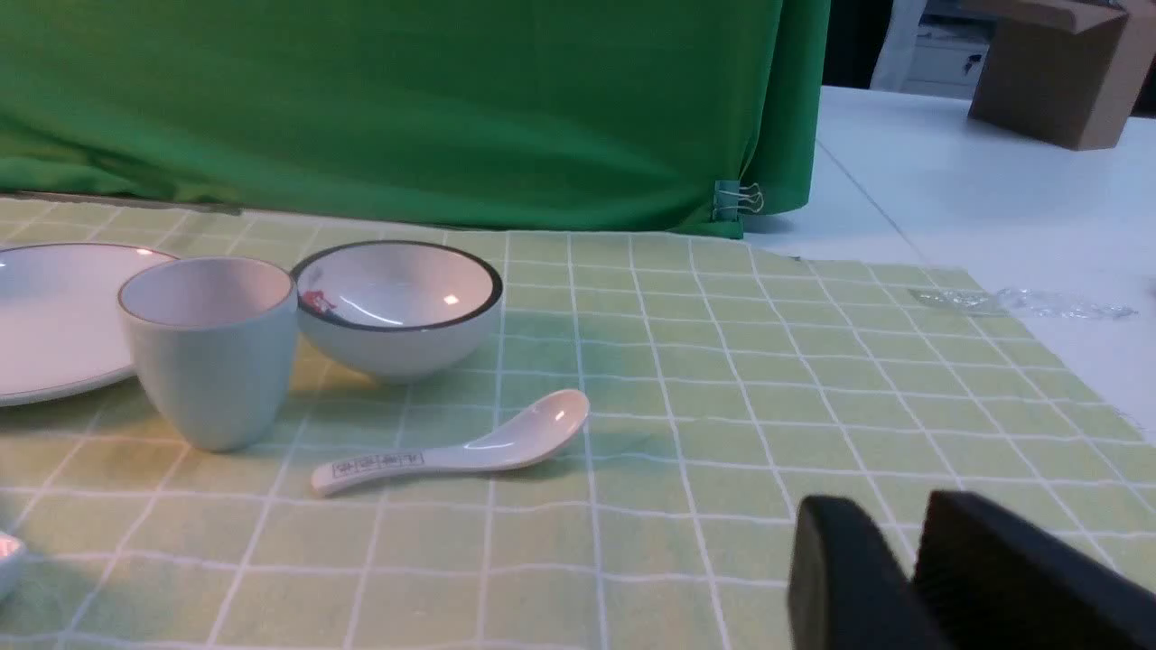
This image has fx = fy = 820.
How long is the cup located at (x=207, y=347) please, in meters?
Approximately 0.087 m

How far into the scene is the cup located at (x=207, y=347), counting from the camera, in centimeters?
Approximately 32.4 cm

